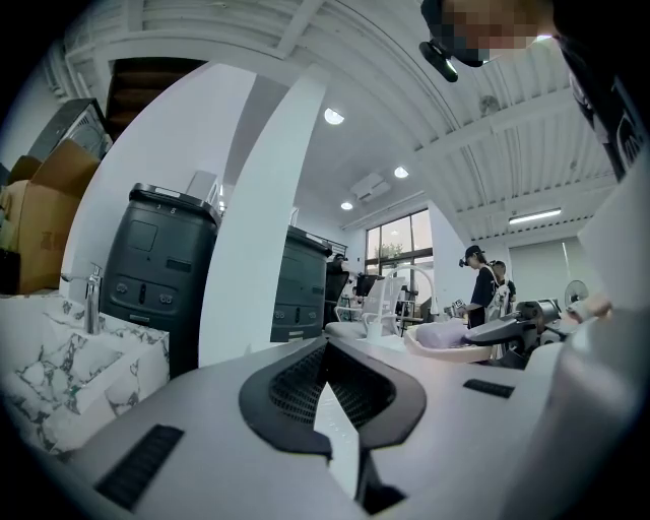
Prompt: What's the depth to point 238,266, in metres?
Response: 0.42 m.

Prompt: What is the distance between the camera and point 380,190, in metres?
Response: 5.66 m.

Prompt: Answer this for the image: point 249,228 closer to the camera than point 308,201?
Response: Yes.

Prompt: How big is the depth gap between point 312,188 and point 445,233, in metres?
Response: 1.86 m.

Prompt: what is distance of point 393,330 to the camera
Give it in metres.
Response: 1.06 m.

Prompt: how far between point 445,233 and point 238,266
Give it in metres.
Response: 5.95 m.

